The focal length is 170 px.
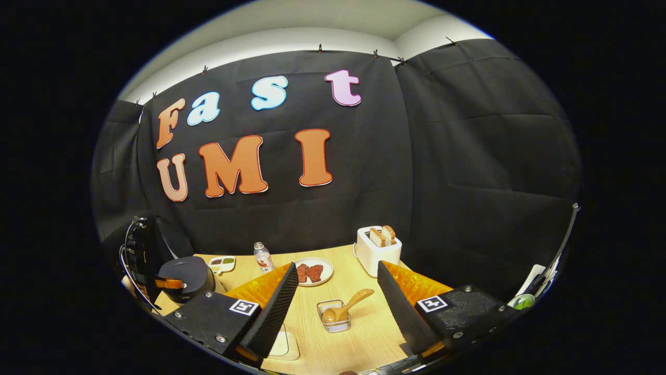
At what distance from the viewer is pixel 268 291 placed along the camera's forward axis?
0.09 meters

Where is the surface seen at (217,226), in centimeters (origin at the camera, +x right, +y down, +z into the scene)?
(-64.8, 22.2, 73.6)

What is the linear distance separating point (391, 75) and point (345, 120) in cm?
51.7

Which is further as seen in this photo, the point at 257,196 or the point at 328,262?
the point at 257,196

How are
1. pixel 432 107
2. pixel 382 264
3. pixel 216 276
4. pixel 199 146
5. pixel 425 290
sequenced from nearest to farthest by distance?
pixel 425 290, pixel 382 264, pixel 216 276, pixel 199 146, pixel 432 107

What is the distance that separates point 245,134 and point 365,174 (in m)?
0.65

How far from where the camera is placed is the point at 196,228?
708 mm

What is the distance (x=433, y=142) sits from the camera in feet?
2.43

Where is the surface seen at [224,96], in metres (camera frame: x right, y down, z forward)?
(-0.586, -0.572, 0.601)

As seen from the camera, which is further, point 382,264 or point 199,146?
point 199,146

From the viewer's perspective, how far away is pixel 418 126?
80.9 centimetres

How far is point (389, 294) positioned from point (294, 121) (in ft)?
2.69

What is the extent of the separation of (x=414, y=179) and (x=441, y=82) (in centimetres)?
68.2

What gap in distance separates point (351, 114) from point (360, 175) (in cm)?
37.4

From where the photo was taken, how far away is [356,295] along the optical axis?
0.29m

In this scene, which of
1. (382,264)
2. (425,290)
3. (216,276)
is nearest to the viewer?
(425,290)

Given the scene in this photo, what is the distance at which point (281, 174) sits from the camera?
76.9cm

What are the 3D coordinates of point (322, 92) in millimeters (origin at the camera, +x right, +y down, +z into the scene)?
(-61, -577, 727)

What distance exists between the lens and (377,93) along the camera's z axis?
78.3 centimetres

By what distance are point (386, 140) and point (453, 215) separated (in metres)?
0.57

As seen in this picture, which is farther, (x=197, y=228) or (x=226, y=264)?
(x=197, y=228)

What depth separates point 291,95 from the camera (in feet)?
2.28

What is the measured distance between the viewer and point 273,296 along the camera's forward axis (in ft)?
0.27
